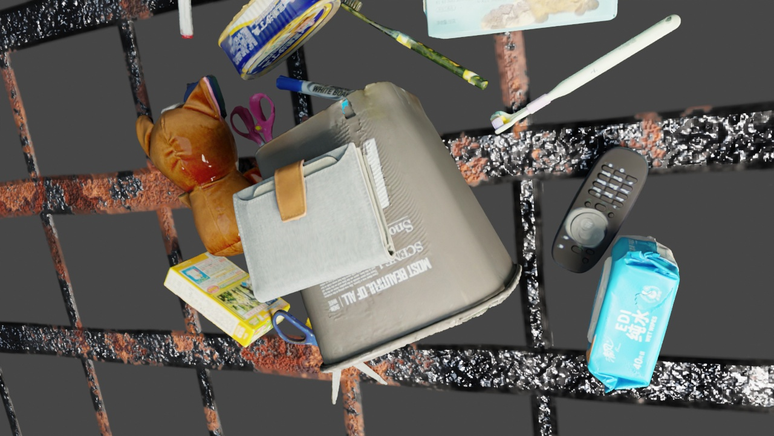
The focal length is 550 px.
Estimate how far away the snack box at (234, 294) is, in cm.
72.4
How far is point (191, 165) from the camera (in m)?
0.60
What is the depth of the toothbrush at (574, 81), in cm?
53.4
